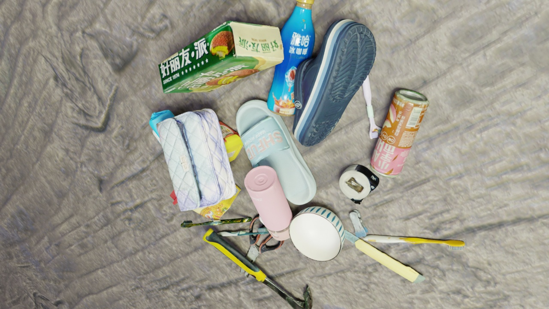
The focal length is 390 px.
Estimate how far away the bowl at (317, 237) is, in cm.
82.9
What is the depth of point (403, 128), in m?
0.651
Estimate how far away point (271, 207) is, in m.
0.789
